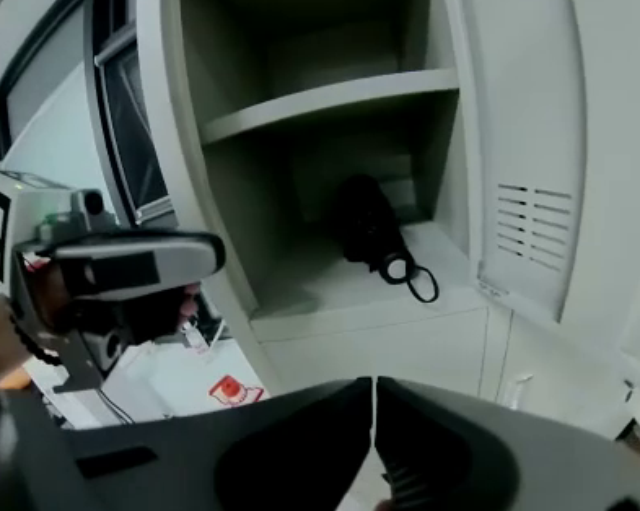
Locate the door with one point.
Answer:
[632, 87]

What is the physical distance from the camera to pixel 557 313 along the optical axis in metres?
0.125

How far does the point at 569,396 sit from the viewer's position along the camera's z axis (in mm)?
257

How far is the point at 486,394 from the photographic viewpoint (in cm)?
27.2

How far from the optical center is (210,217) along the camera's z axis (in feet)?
0.777

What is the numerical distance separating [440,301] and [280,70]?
60.2cm

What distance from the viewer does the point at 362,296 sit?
25.6 cm

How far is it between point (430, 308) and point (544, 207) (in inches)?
5.64

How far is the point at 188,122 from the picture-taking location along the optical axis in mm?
210

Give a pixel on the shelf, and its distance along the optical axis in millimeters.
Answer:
(336, 93), 213 millimeters

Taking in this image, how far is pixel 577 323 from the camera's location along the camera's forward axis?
0.105 metres

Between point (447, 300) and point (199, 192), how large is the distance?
261mm

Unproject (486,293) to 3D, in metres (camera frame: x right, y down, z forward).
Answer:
(0.154, 0.037, 0.195)

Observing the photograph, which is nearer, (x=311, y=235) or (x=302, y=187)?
(x=311, y=235)

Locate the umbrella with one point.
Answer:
(372, 225)

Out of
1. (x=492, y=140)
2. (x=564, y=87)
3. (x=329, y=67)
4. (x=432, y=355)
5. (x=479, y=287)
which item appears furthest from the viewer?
(x=329, y=67)

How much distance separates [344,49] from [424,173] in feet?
1.156

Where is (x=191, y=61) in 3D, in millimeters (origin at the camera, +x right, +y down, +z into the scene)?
(-161, -224, 239)

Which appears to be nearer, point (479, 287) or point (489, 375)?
point (479, 287)

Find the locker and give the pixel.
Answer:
[305,7]

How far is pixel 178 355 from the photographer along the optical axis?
128.8cm
